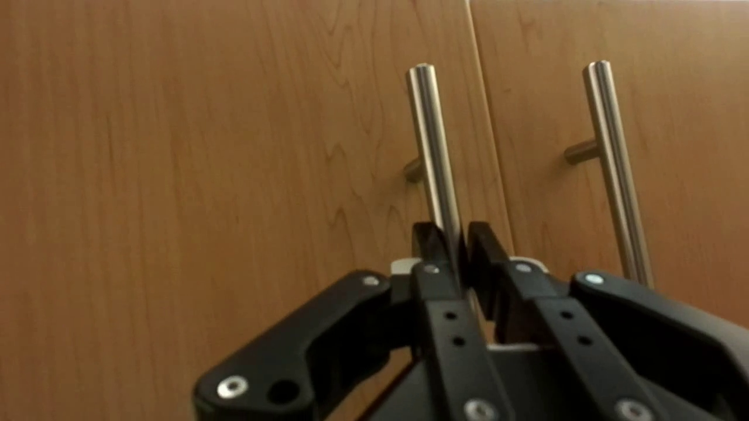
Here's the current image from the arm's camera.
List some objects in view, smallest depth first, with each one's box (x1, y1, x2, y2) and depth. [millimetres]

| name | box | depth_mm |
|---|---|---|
| wooden cabinet | [0, 0, 510, 421] | 169 |
| wooden cabinet | [470, 0, 749, 326] | 246 |

